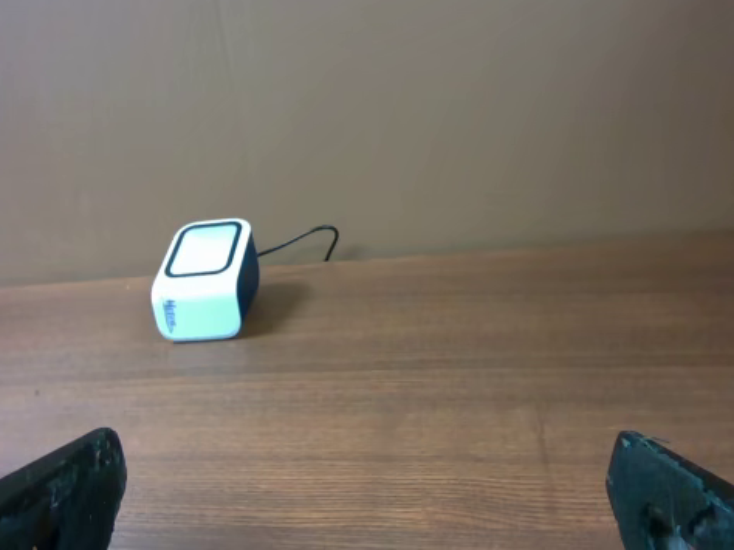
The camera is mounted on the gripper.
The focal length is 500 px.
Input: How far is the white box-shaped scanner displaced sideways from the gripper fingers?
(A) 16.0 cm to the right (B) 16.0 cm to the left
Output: B
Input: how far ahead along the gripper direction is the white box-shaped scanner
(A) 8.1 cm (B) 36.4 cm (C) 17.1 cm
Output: B
